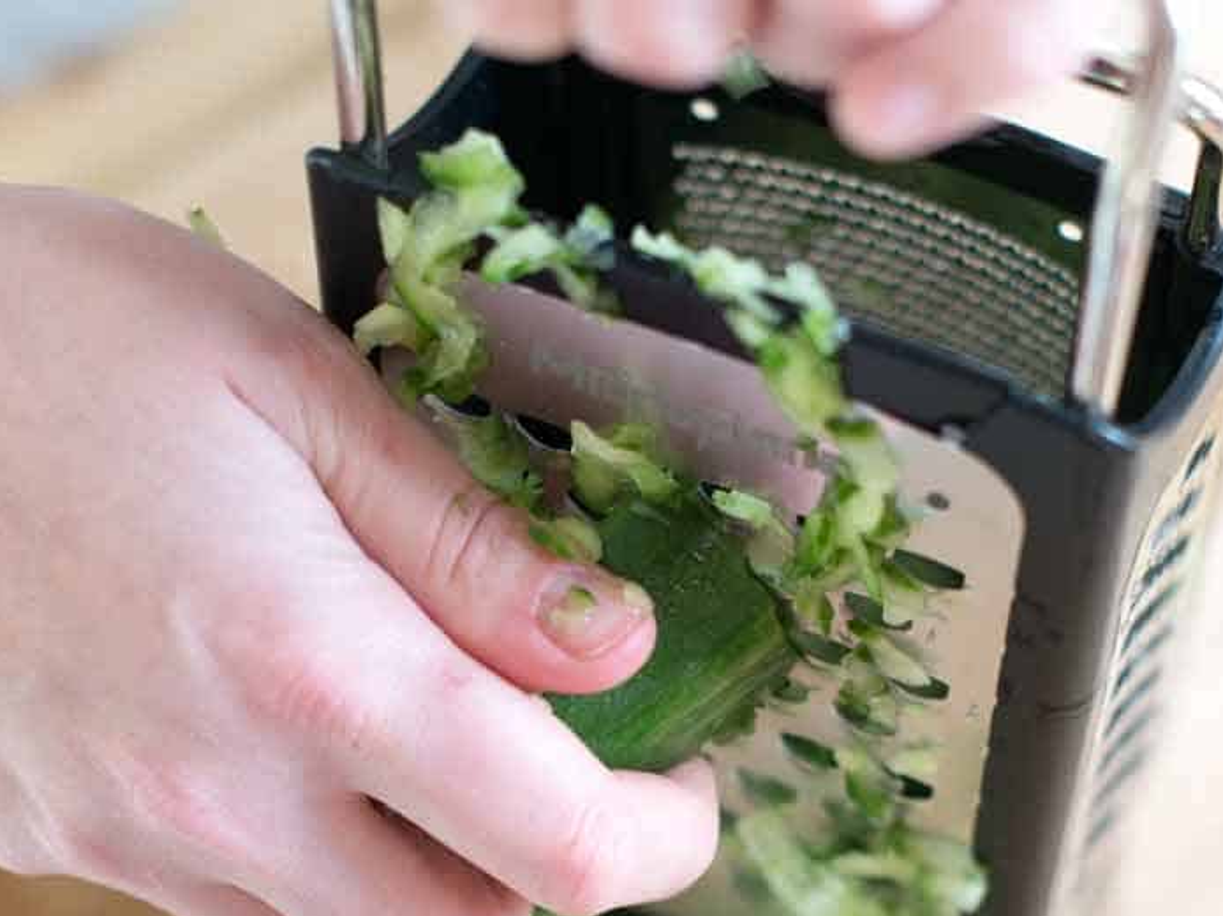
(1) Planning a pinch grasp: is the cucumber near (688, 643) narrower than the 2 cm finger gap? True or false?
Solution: false
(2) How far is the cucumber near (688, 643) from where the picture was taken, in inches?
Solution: 20.1 in
